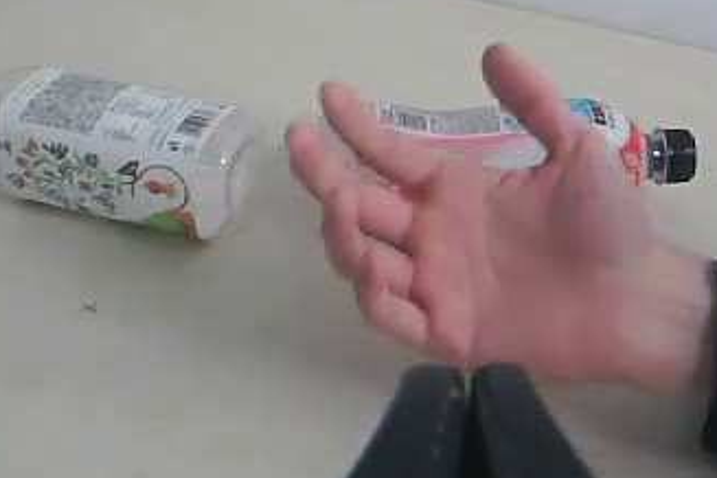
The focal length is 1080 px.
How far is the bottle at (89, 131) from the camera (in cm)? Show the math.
Actual span ≈ 6.8 cm
Edges: (72, 208), (102, 80)
Span in pixels = √((102 - 72)² + (208 - 80)²) = 131 px
Depth = focal length × actual span / span in pixels = 1080 × 6.8 / 131 = 56.1 cm
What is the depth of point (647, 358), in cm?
40.1
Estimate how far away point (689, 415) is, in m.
0.494
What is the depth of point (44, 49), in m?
0.704
